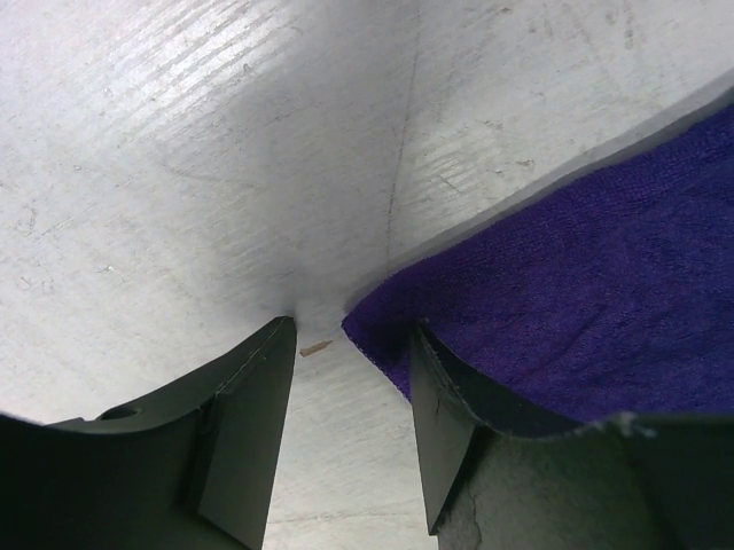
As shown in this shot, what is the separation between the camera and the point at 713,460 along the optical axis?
0.03m

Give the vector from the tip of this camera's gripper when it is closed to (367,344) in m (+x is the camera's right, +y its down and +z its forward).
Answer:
(0.006, 0.005, 0.006)

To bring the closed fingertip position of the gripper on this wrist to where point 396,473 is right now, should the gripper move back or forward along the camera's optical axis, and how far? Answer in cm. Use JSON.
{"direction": "forward", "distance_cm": 5.1}

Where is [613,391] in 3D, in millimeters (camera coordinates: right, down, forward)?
(96, 43, 172)

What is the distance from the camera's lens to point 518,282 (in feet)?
0.48

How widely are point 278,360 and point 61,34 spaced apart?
0.311 feet

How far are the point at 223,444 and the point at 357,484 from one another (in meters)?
0.14

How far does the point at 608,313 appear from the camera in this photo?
0.500 feet

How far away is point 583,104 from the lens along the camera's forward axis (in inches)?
4.74

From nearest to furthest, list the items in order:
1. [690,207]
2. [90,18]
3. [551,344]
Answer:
[90,18]
[690,207]
[551,344]

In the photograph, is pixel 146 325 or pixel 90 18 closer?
pixel 90 18

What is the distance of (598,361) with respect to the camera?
163 millimetres

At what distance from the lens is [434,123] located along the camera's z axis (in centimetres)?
12.0

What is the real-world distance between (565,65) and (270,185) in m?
0.08

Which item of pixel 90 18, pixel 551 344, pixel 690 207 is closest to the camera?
pixel 90 18

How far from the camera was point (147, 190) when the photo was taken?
125 mm

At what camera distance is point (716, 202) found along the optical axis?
13.3 centimetres

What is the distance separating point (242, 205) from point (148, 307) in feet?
0.16

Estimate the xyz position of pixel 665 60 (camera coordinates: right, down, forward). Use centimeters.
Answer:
(7.8, -5.7, 11.6)

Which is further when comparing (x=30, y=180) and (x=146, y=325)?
(x=146, y=325)

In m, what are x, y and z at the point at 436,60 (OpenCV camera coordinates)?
(0.018, -0.055, 0.112)

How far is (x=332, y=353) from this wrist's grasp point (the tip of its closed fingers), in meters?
0.02

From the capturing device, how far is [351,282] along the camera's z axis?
0.14m

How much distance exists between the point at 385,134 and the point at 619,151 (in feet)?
0.22

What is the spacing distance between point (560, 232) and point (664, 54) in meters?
0.05

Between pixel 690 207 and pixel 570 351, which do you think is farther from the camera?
pixel 570 351

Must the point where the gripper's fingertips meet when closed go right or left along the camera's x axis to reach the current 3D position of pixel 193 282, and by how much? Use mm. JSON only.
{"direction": "left", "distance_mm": 49}
